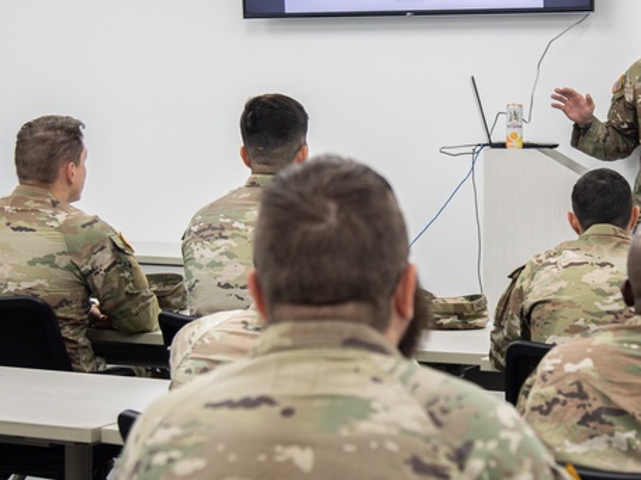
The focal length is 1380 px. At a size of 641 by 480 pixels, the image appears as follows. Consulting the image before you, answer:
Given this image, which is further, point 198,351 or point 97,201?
point 97,201

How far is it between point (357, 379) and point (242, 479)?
0.15m

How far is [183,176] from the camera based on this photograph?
712cm

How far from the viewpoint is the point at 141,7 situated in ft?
23.5

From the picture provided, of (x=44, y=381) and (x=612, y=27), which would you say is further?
(x=612, y=27)

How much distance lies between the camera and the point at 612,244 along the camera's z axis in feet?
11.6

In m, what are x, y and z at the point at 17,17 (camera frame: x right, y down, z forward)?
(-1.63, -1.20, 7.46)

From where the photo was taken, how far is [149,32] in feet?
23.5

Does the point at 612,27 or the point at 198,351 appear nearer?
the point at 198,351

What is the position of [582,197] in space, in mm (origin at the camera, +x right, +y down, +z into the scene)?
(695, -114, 3648)

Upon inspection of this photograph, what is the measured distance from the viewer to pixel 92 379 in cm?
339

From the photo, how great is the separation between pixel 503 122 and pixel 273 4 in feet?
4.27

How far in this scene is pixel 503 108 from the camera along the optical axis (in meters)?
6.38

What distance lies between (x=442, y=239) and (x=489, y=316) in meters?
2.05

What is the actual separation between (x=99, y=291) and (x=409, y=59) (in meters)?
2.95

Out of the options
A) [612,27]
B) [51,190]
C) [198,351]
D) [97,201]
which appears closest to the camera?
[198,351]

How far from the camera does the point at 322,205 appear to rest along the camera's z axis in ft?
4.64

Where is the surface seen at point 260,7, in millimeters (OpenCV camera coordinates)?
(-294, -1148, 6801)

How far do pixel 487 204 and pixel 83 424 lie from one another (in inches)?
116

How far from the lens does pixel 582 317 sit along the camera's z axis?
134 inches

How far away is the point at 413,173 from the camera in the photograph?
661 cm

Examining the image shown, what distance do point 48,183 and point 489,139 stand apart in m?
2.80

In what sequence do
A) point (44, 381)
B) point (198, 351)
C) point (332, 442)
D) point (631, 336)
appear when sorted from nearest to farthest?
point (332, 442) → point (631, 336) → point (198, 351) → point (44, 381)
